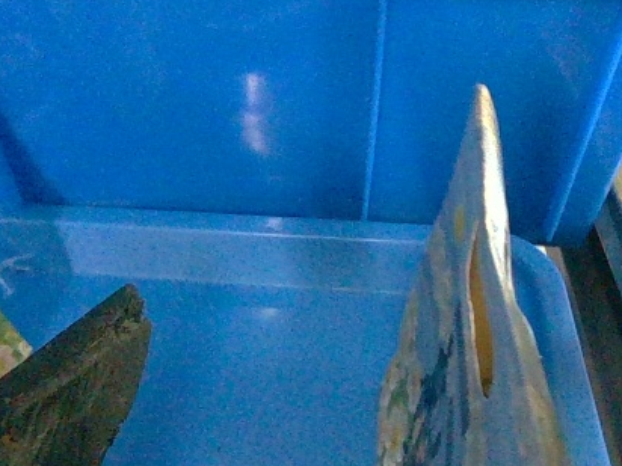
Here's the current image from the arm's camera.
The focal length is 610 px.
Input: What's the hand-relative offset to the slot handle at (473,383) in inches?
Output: right 0.7 inches; down 1.3 inches; forward 0.5 inches
